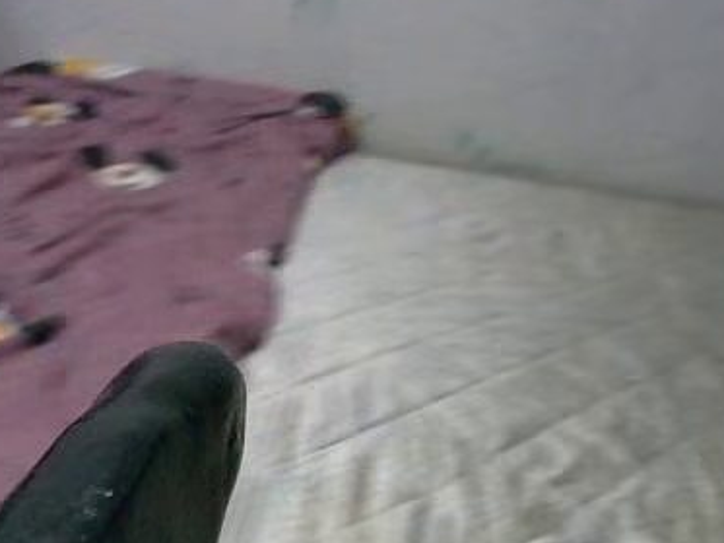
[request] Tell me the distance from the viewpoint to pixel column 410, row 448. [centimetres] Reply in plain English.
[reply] The camera sees pixel column 410, row 448 at a depth of 72.9 centimetres.
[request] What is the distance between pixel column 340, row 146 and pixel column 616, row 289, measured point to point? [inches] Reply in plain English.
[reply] The segment joining pixel column 340, row 146 and pixel column 616, row 289 has a length of 23.5 inches.
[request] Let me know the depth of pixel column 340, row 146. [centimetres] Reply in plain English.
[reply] The depth of pixel column 340, row 146 is 146.7 centimetres.
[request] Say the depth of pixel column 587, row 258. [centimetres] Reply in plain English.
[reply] Along the camera's viewing axis, pixel column 587, row 258 is 118.3 centimetres out.
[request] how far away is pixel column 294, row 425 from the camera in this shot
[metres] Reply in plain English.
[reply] In camera coordinates, pixel column 294, row 425 has a depth of 0.744 metres.
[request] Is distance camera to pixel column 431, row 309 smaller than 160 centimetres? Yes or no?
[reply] yes
